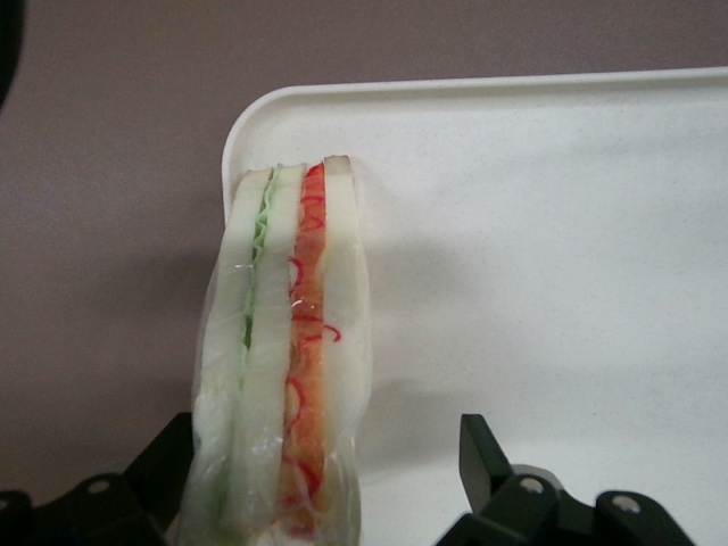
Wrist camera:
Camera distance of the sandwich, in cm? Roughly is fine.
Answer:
13 centimetres
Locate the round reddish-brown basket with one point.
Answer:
The camera can't see the round reddish-brown basket from here.
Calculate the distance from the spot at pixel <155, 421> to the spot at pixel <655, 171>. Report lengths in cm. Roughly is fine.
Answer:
26 centimetres
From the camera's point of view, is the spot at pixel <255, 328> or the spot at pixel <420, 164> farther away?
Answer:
the spot at pixel <420, 164>
